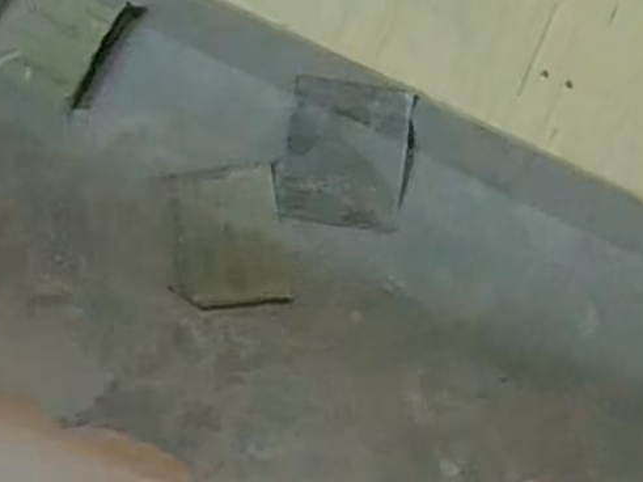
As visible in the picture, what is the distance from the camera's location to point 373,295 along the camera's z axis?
2.682ft

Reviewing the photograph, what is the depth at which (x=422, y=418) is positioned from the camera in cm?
81.1

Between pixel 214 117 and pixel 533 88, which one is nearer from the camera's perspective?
pixel 533 88

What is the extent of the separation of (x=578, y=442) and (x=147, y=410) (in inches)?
15.76

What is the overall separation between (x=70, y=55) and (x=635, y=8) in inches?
20.33

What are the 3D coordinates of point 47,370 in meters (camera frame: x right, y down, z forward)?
(-0.242, 0.114, 0.775)

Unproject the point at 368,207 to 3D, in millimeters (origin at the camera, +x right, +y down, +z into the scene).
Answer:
(45, -32, 819)

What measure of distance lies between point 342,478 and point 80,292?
29.4 centimetres

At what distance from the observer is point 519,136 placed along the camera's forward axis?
0.74 m

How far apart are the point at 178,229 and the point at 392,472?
11.85 inches

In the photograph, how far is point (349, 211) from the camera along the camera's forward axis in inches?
32.26

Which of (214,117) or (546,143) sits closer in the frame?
(546,143)

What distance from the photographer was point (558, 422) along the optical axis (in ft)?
2.65

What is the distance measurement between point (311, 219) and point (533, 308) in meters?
0.23

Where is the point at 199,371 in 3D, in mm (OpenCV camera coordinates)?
(-112, 120, 801)

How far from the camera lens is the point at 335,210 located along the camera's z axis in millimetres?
819

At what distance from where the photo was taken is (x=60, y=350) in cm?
78.3

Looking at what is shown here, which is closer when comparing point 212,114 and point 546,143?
point 546,143

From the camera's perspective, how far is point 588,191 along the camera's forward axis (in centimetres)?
79.7

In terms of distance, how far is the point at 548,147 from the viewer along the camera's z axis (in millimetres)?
739

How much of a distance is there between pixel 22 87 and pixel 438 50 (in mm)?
392
